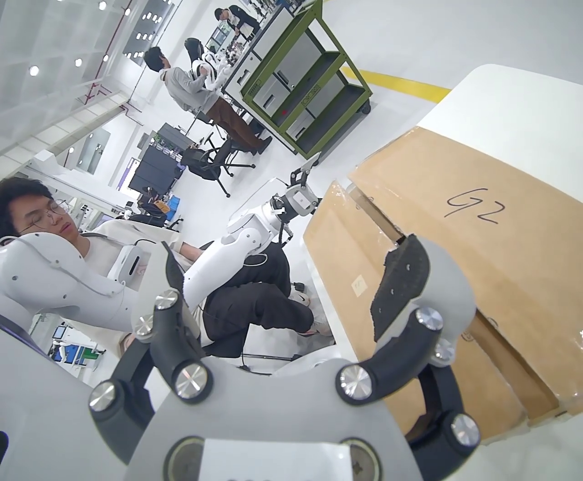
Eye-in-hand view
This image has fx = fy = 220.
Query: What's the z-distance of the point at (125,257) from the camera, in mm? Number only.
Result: 785
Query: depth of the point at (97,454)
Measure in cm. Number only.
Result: 21.9
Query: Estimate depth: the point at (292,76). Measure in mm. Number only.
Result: 1630
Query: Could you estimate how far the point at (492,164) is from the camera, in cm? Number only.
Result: 19.7
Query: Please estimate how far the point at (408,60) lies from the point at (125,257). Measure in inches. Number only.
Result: 81.9
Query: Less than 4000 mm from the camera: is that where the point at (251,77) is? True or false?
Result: True
